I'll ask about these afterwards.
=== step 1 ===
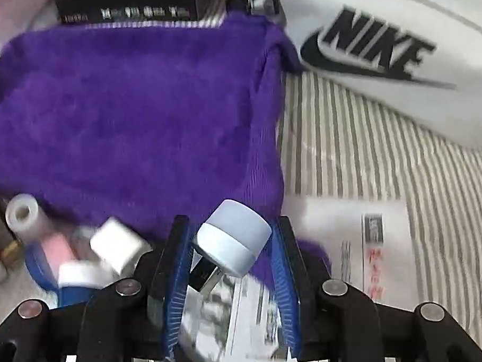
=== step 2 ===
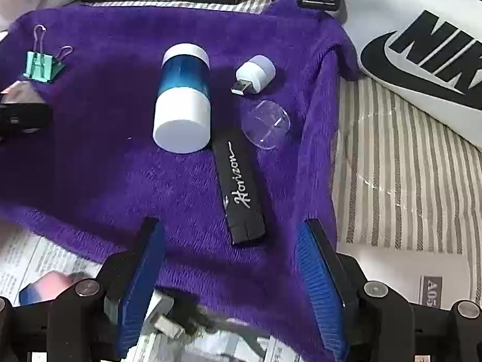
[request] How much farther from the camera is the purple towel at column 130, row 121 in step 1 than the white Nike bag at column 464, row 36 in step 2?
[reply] 119 mm
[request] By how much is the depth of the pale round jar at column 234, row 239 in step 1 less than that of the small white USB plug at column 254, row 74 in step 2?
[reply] 123 mm
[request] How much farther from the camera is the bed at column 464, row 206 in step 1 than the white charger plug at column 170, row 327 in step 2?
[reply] 71 mm
